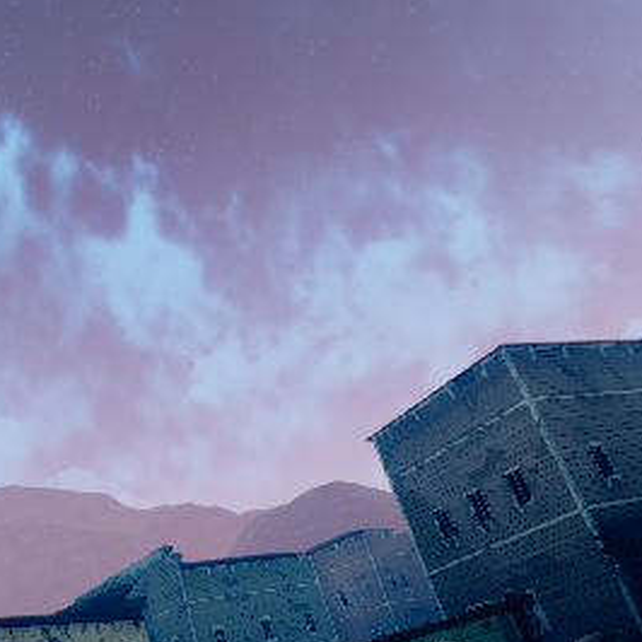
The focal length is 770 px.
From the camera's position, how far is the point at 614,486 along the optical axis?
29411 millimetres

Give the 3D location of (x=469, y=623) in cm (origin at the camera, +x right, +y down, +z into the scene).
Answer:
(209, 470, 1252)

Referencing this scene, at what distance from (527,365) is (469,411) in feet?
8.98

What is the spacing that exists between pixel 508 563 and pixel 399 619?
1589 inches

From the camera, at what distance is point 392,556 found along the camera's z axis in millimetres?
71477

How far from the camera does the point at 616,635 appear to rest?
75.4 ft

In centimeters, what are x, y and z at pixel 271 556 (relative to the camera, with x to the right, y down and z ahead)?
(-399, 1715, 5552)

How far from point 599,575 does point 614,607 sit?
991 mm

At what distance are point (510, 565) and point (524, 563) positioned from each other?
650 millimetres

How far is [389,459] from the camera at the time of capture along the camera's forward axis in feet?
115

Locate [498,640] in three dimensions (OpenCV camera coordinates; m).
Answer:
(2.46, 4.84, 12.29)

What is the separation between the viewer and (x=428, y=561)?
1308 inches

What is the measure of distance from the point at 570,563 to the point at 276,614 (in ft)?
96.3

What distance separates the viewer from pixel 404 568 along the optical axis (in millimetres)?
72021

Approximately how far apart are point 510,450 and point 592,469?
261 centimetres

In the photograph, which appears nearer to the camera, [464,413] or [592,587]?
[592,587]

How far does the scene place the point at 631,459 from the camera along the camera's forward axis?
3073 centimetres

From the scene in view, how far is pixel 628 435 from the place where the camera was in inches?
1239

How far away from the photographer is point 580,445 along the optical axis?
29.7 metres
